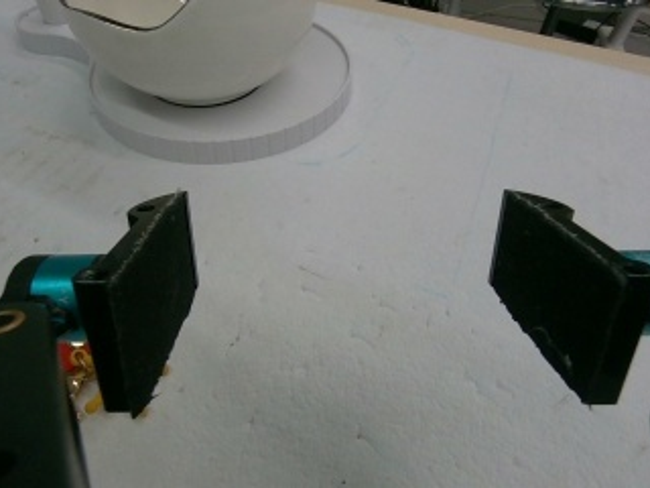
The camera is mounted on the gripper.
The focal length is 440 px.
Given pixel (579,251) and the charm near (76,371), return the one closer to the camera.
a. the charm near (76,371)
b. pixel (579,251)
b. pixel (579,251)
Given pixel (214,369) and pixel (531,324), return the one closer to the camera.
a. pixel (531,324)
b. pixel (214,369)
a. pixel (531,324)
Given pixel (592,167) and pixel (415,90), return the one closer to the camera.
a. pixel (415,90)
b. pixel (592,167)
b. pixel (592,167)
